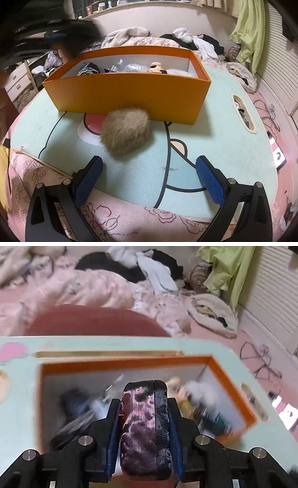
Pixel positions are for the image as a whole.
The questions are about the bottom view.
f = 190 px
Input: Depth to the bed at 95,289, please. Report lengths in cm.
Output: 52.8 centimetres
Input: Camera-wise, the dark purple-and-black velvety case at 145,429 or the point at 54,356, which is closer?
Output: the dark purple-and-black velvety case at 145,429
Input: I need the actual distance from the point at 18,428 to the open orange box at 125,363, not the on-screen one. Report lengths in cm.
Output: 15.8 centimetres
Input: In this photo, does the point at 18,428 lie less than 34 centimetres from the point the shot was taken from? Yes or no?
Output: yes
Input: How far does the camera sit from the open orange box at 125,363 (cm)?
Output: 22.4 centimetres
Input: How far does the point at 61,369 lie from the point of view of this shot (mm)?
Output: 194 millimetres
